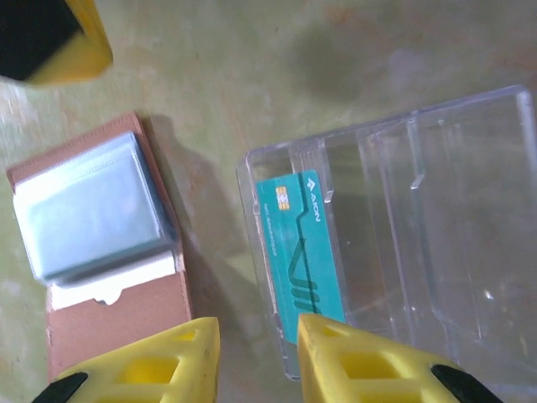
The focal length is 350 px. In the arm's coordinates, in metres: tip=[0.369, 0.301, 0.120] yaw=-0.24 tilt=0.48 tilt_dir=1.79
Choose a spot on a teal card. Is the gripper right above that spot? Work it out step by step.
Teal card: at (299, 240)
Going straight down, the gripper lands at: (293, 270)
Error right in the picture ≈ 0.003 m
Error up in the picture ≈ 0.015 m
Picture right, in the arm's axes = (cos(yaw), sin(yaw)) = (cos(-0.24), sin(-0.24)) = (0.971, -0.238)
Picture up, in the arm's axes = (-sin(yaw), cos(yaw)) = (0.238, 0.971)
Move = error right × picture right + error up × picture up = 0.003 × (0.971, -0.238) + 0.015 × (0.238, 0.971) = (0.006, 0.014) m
Target = tip + move = (0.369, 0.301) + (0.006, 0.014) = (0.375, 0.315) m
Distance to move = √(0.006² + 0.014²) = 0.015 m
Lined up (within 0.02 m)? 0.015 < 0.02, so yes
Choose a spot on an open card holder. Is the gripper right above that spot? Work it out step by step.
Open card holder: at (98, 232)
Going straight down, the gripper lands at: (293, 270)
Error right in the picture ≈ -0.118 m
Error up in the picture ≈ 0.016 m
Picture right, in the arm's axes = (cos(yaw), sin(yaw)) = (cos(-0.24), sin(-0.24)) = (0.971, -0.238)
Picture up, in the arm's axes = (-sin(yaw), cos(yaw)) = (0.238, 0.971)
Move = error right × picture right + error up × picture up = -0.118 × (0.971, -0.238) + 0.016 × (0.238, 0.971) = (-0.111, 0.044) m
Target = tip + move = (0.369, 0.301) + (-0.111, 0.044) = (0.258, 0.345) m
Distance to move = √((-0.111)² + 0.044²) = 0.119 m
Lined up (within 0.02 m)? 0.119 ≥ 0.02, so no
